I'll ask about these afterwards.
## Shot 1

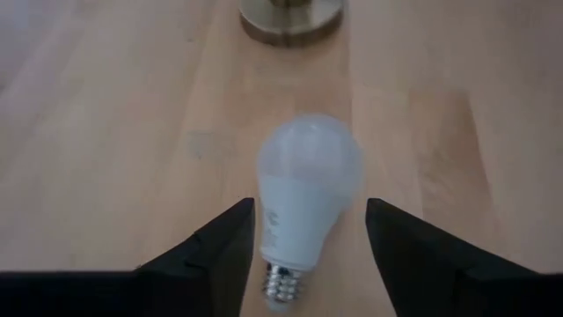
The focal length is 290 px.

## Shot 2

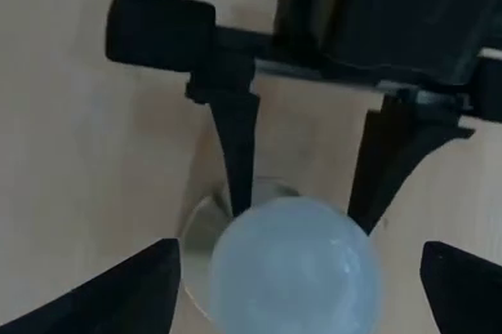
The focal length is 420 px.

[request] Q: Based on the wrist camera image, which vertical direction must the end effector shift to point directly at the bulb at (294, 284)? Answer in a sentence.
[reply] To point straight at the bulb at (294, 284), the robot's hand shifts in its camera picture down.
